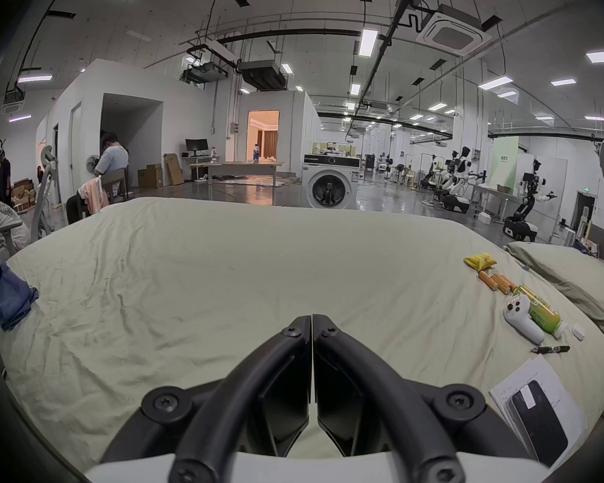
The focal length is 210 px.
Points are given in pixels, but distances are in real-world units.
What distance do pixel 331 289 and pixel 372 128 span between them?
8.120m

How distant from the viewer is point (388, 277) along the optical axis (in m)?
0.455

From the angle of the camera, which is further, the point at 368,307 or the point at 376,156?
the point at 376,156

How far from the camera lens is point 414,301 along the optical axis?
14.62 inches

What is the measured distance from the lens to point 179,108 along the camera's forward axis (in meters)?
4.440

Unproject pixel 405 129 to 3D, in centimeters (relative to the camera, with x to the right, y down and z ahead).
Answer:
(388.7, -420.7, 644.2)

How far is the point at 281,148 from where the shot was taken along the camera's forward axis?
21.204 ft

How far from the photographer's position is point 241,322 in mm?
324

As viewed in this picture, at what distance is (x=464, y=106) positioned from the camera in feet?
13.778

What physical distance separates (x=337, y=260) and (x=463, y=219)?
13.615ft

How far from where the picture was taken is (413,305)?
0.361 meters

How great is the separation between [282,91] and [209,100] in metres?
2.471

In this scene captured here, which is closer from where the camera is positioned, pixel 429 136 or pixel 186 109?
pixel 186 109

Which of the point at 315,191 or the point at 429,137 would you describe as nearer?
the point at 315,191

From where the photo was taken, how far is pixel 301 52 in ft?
18.803

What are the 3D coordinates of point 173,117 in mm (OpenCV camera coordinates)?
(-3629, -3293, 4331)

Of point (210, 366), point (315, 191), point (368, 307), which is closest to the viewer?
point (210, 366)

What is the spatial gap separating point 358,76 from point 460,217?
7489 mm

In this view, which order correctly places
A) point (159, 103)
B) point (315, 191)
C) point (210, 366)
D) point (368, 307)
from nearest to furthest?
point (210, 366) → point (368, 307) → point (315, 191) → point (159, 103)

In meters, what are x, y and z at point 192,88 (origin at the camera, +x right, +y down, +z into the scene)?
(-3.417, -4.493, 4.580)

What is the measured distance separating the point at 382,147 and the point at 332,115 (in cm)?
227.6

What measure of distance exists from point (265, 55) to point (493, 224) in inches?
365.90

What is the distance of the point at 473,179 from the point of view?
137.93 inches
